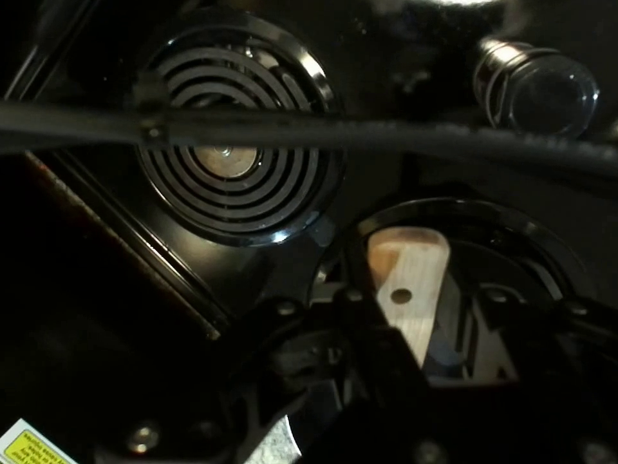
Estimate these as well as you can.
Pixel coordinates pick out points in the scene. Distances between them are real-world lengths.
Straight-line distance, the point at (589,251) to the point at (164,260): 350 mm.
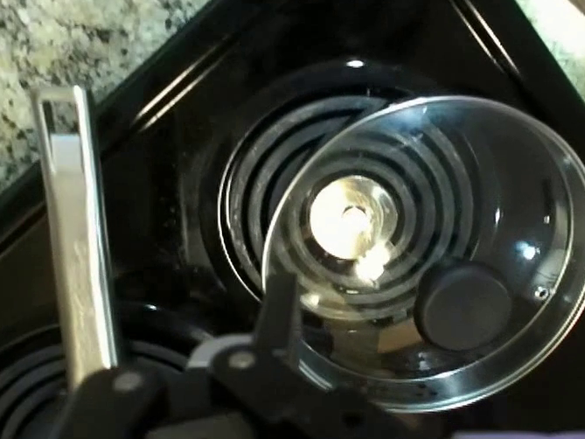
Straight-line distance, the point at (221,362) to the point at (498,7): 308 mm.
